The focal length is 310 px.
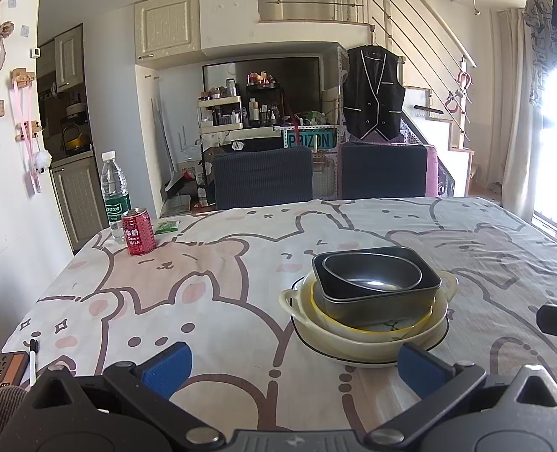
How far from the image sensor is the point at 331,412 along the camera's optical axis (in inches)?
10.63

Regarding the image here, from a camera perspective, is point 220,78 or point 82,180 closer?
point 82,180

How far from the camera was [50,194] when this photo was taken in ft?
3.539

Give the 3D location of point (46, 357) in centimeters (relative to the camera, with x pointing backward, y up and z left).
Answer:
(-34.7, -18.1, 35.9)

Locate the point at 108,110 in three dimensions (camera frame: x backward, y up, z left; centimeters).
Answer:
(-200.0, 91.0, 127.0)

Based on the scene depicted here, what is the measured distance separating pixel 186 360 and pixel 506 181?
328.4cm

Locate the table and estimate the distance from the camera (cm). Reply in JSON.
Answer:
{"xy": [220, 302], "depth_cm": 46.6}

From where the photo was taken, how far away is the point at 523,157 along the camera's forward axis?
225.5 cm

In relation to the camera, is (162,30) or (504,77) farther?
(504,77)

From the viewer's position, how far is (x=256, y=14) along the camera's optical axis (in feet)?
5.998

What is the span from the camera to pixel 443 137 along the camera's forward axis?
2263 millimetres

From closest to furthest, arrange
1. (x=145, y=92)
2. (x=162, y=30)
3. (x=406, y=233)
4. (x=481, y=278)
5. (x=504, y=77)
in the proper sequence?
1. (x=481, y=278)
2. (x=406, y=233)
3. (x=162, y=30)
4. (x=145, y=92)
5. (x=504, y=77)

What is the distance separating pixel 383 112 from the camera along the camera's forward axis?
210.2cm

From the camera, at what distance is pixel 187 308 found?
456mm

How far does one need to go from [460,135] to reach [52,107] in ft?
12.133

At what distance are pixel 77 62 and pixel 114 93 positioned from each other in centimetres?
49.5

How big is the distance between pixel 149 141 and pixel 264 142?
904 mm

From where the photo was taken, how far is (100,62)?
6.053 ft
